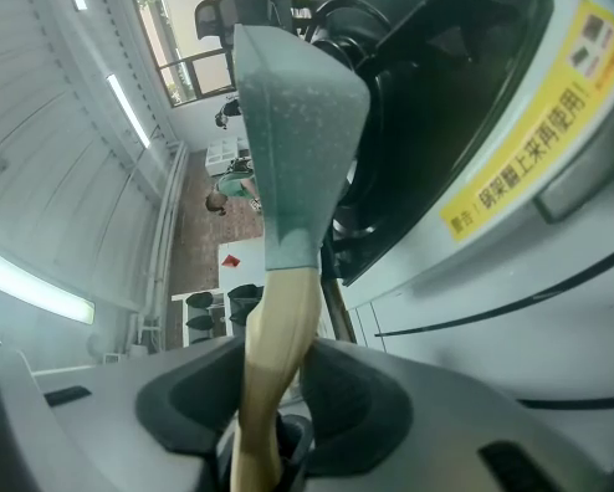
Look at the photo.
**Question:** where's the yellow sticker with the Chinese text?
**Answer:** It's on the pale edge of the appliance, next to the black cooktop.

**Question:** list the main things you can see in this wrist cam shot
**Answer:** spatula, gripper, stove, yellow label, people, ceiling lights, window

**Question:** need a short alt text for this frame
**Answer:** Gripper holding a spatula beside a stove

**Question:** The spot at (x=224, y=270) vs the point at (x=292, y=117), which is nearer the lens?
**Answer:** The point at (x=292, y=117).

